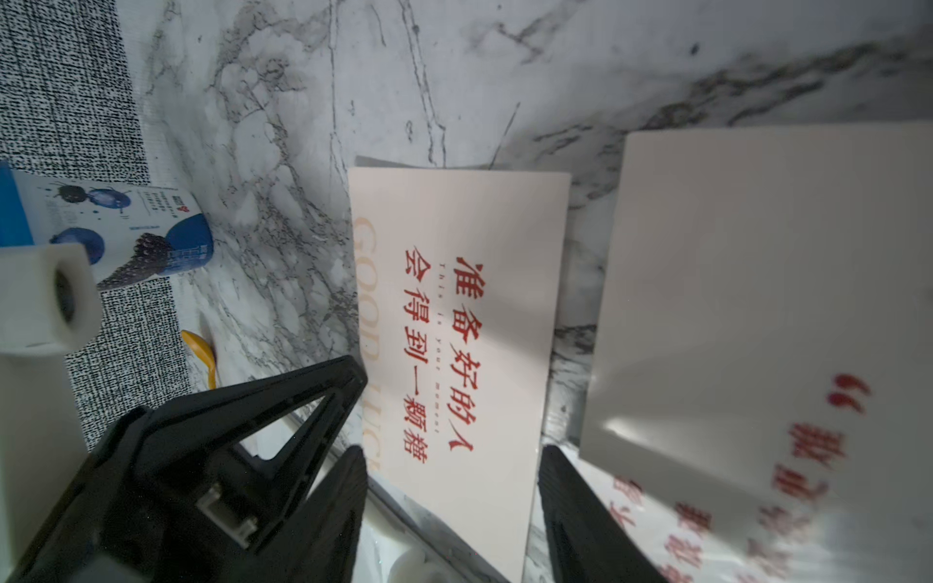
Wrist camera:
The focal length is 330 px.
[request] Is the cream card at (458, 235) higher or lower than the gripper's aim point in the wrist camera, and by what distance? Reply in plain English.
[reply] 5.0 centimeters up relative to the gripper axis.
[request] From the camera, how far is the cream card at (458, 235)? Reply in plain English.
[reply] Somewhere near 11.5 centimeters.
